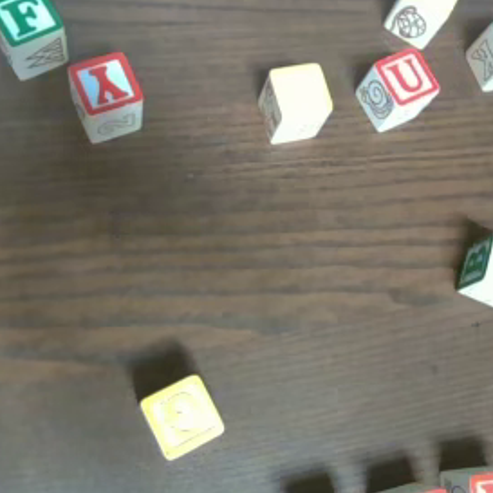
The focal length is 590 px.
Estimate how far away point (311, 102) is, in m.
0.31
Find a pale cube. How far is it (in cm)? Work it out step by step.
Location: (396, 91)
Opposite edges: (381, 60), (413, 119)
Apparent size = sqrt((413 - 381)^2 + (119 - 60)^2) = 67 px
Physical size ≈ 3.8 cm
Distance from the camera = focal length * physical size / apparent size = 590 * 3.8 / 67 = 33.5 cm
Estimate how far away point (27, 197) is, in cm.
30.9
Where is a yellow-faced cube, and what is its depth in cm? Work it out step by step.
Location: (183, 419)
Opposite edges: (167, 386), (197, 446)
Apparent size = sqrt((197 - 167)^2 + (446 - 386)^2) = 67 px
Physical size ≈ 3.0 cm
Distance from the camera = focal length * physical size / apparent size = 590 * 3.0 / 67 = 26.4 cm
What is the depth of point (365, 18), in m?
0.37
